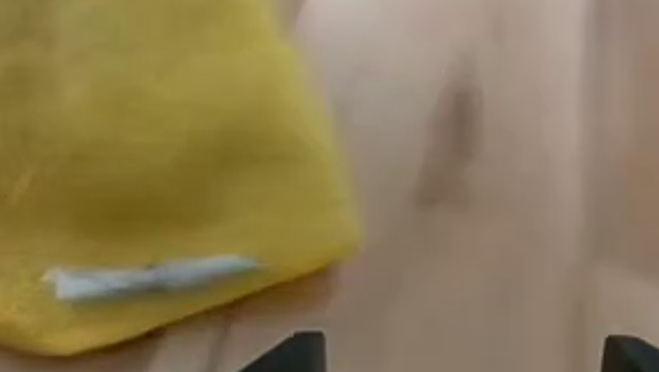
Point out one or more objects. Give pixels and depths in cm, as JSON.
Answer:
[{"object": "white label", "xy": [153, 278], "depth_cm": 15.0}]

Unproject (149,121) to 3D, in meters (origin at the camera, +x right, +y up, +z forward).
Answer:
(-0.033, 0.012, 0.144)

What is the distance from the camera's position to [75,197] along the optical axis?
5.64 inches

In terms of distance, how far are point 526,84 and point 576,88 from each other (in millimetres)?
19

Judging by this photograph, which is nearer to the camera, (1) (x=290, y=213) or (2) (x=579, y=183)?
(1) (x=290, y=213)

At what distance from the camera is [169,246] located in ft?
0.50

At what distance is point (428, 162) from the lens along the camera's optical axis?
0.660ft

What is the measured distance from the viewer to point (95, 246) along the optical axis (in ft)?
0.48

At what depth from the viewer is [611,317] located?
7.36 inches

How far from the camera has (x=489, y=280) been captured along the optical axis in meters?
0.18

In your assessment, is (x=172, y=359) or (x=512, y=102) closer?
(x=172, y=359)

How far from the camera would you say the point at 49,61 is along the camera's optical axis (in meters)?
0.14

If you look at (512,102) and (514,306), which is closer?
(514,306)

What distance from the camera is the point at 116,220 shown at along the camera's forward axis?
0.15 metres

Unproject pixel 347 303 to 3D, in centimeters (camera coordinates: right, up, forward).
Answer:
(0.5, -2.7, 17.0)

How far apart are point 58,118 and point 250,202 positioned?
0.129ft

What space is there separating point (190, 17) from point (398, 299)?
77 millimetres

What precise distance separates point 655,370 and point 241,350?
0.303 feet
